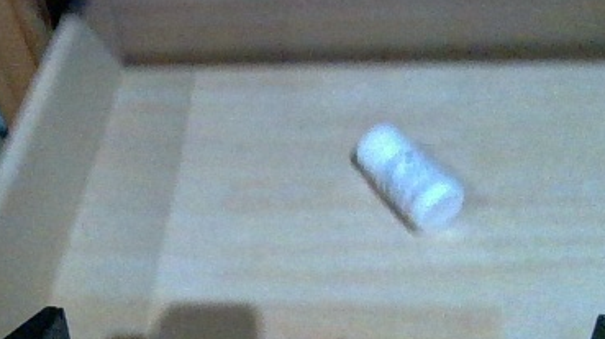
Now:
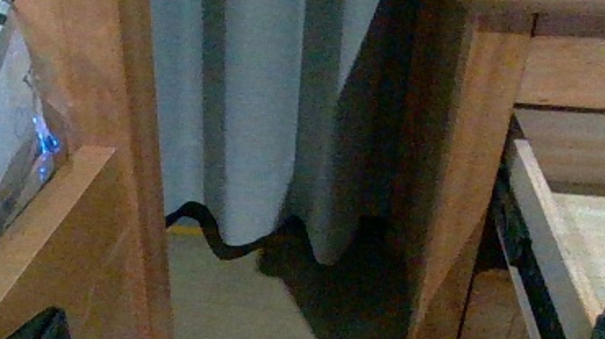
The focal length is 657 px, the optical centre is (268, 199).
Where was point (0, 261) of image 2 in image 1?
out of view
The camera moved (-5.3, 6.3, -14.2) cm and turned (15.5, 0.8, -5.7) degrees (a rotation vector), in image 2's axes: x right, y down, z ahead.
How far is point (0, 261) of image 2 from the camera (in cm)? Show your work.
In image 1: out of view, so can't triangulate
Depth ≈ 27.7 cm
